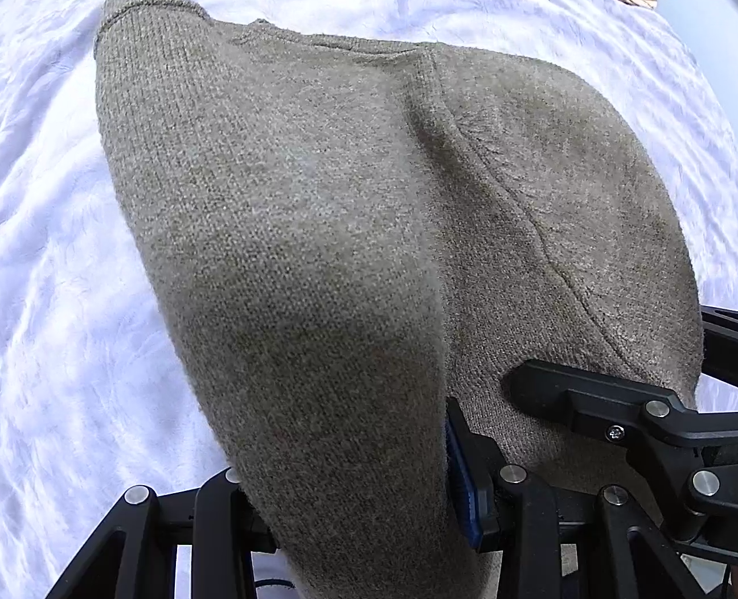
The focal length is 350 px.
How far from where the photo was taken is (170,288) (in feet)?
0.248

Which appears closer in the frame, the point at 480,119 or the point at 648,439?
the point at 648,439

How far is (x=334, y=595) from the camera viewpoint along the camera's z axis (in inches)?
2.50

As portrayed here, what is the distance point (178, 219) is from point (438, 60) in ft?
0.625

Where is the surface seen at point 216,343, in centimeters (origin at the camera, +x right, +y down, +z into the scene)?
(-3.3, 0.9, 7.2)

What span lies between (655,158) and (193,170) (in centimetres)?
55.3

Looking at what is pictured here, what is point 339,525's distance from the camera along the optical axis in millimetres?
67

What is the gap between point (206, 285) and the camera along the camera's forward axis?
0.074 metres

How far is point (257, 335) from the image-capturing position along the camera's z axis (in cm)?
7.3

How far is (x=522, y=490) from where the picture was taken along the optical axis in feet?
0.216

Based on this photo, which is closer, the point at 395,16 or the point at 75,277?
the point at 75,277

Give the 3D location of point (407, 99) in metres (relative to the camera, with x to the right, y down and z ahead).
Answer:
(0.021, -0.111, 0.171)

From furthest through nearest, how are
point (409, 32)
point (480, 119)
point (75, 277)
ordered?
point (409, 32) → point (75, 277) → point (480, 119)

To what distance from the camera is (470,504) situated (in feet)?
0.219

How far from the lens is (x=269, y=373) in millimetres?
72

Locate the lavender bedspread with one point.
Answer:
(20,270)

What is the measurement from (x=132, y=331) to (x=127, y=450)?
9.9 centimetres

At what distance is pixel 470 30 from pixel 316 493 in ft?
1.481
